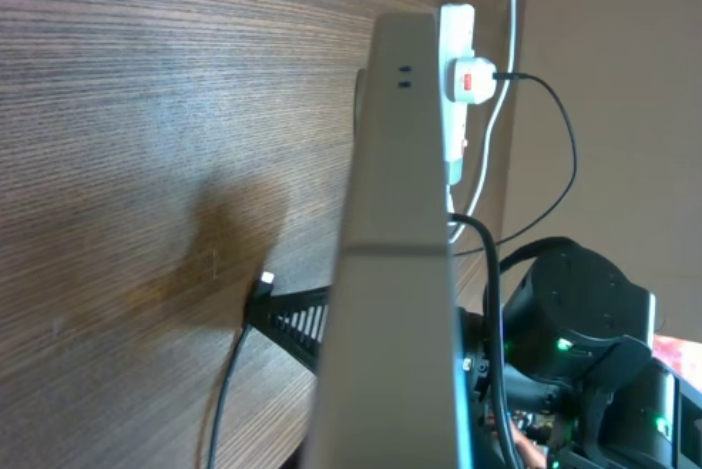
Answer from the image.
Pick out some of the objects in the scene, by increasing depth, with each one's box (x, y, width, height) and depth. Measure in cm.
white power plug: [451, 56, 46, 48], 49.4 cm
white power strip: [439, 4, 37, 183], 49.8 cm

